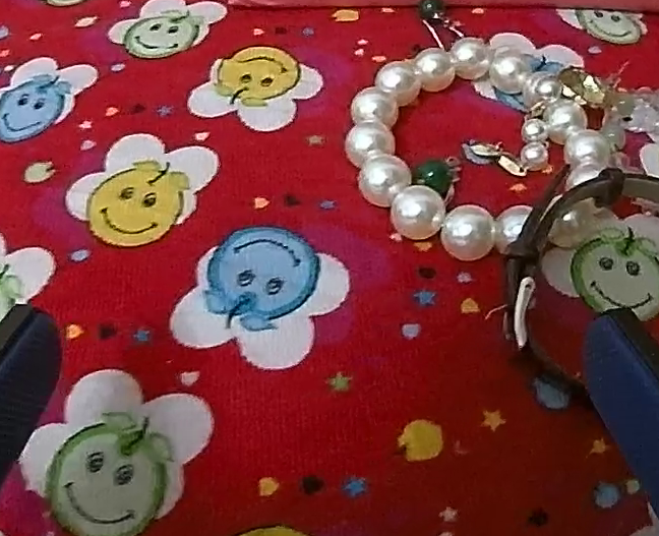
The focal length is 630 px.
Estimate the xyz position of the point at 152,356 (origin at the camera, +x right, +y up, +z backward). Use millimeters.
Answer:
(-40, -21, -140)

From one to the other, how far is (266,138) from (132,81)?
0.172 feet

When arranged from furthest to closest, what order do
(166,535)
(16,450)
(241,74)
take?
(241,74)
(166,535)
(16,450)

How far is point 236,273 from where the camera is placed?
15.1 cm

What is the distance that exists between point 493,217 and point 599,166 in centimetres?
3.2

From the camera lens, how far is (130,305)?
5.79 inches

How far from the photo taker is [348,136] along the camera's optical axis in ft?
0.55

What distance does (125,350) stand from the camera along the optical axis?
14.0cm

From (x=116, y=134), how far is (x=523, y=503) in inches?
5.82

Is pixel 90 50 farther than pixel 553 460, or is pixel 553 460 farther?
pixel 90 50

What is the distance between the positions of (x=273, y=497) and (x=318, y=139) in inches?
3.96

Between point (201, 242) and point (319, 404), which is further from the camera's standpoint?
point (201, 242)

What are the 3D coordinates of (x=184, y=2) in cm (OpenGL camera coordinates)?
(-5.5, 9.8, -21.5)

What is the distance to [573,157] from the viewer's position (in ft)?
0.54

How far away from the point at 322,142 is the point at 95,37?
9.9 cm

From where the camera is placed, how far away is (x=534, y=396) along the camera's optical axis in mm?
132

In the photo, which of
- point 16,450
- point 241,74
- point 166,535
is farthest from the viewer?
point 241,74

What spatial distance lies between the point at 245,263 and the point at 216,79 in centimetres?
7.1

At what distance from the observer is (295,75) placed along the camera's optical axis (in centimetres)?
19.2

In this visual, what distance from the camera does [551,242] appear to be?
15.4 centimetres

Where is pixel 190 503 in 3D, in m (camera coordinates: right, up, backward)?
(-0.028, -0.049, -0.121)

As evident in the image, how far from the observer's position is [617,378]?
101mm

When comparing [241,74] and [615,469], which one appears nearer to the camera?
[615,469]
